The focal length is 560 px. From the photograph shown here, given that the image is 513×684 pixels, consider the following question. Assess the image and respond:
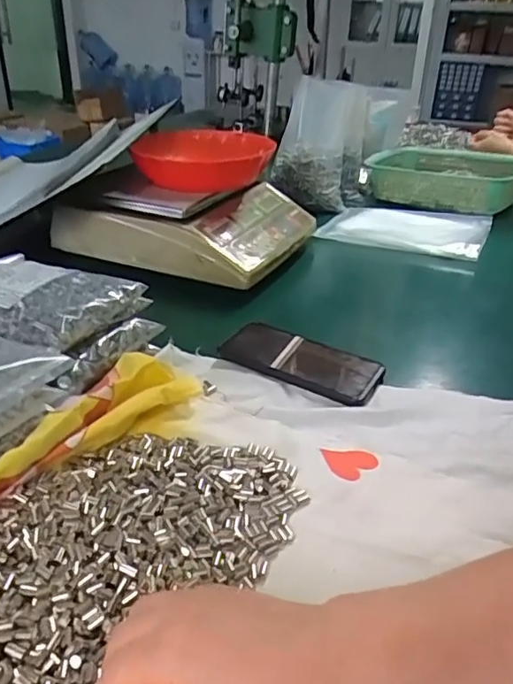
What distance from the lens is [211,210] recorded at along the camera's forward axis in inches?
30.22

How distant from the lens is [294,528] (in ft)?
1.31

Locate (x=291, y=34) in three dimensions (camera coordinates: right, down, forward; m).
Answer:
(0.089, -0.786, 1.438)

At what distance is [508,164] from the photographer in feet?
3.68

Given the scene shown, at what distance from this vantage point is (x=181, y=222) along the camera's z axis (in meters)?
0.72

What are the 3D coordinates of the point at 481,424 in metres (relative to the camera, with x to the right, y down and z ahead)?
(0.203, 0.074, 0.507)

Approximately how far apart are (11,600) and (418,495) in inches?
11.39

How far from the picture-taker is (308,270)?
890 millimetres

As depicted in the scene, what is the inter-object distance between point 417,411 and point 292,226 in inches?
16.87

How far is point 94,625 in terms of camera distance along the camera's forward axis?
31.9 centimetres

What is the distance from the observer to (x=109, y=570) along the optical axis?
0.34 meters

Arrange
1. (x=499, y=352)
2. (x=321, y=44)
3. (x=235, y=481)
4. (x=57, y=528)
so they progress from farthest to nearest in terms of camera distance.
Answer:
(x=321, y=44), (x=499, y=352), (x=235, y=481), (x=57, y=528)

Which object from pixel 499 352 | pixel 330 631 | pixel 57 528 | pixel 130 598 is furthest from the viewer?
pixel 499 352

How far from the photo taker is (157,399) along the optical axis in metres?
0.49

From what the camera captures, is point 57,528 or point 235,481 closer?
point 57,528

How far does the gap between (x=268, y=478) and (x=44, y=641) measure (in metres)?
0.19

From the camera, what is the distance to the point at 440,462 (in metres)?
0.46

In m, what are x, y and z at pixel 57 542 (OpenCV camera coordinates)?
(-0.130, 0.131, 0.364)

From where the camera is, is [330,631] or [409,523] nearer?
[330,631]

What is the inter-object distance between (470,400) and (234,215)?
0.43 meters

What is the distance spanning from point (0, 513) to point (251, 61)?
1518 mm

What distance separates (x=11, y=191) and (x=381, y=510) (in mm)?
846

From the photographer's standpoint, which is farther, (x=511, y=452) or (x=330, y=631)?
(x=511, y=452)
